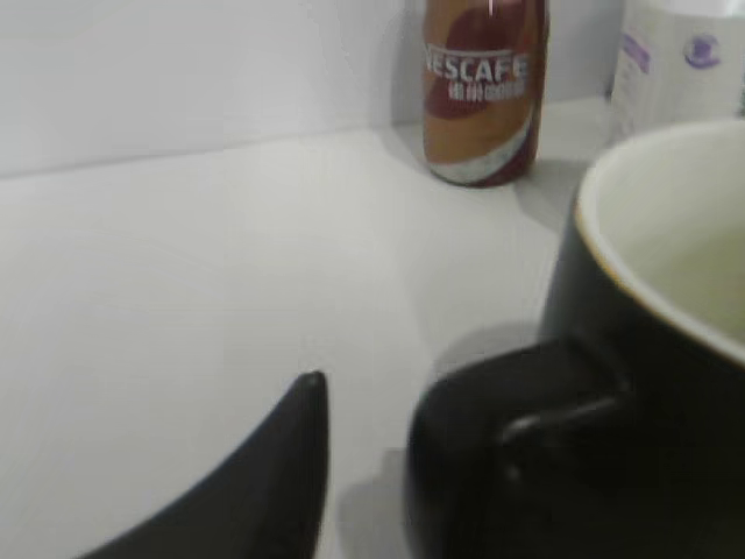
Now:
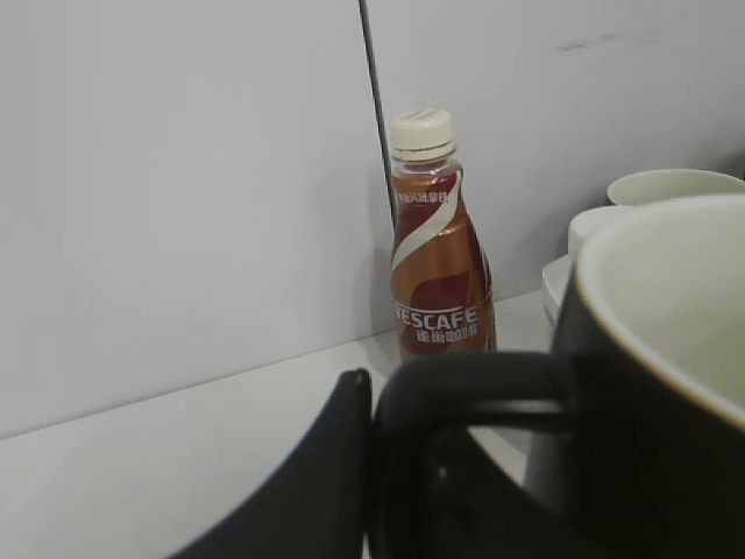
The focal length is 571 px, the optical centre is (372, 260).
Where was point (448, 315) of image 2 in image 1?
[492, 61]
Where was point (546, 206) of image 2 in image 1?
out of view
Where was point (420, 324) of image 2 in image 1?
[455, 73]
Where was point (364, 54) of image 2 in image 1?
out of view
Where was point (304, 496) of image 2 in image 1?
on the gripper
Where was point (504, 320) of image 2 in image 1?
[547, 121]
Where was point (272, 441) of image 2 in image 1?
[263, 207]
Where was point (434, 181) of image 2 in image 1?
out of view
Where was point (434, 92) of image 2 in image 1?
out of view
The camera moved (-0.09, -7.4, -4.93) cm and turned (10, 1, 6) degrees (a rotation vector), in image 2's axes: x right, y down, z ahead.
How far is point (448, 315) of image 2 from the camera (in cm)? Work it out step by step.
In image 1: (492, 61)
Lens distortion: small
Without the rotation = (492, 61) rotated by (-10, -1, -6) degrees = (461, 157)
Disparity in y = 157 - 315 = -158 px
Pixels from centre = 157 - 260 = -103 px
Depth = (focal length · move down - pixels from centre · move ahead) / disparity = (571 · (-7.4) - (-103) · (-4.93)) / (-158) = (-4225.4 - 507.79) / (-158) = -4733.19 / (-158) = 30.0 cm
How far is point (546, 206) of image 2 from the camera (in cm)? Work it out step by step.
In image 1: out of view, so can't triangulate
Depth ≈ 40.8 cm
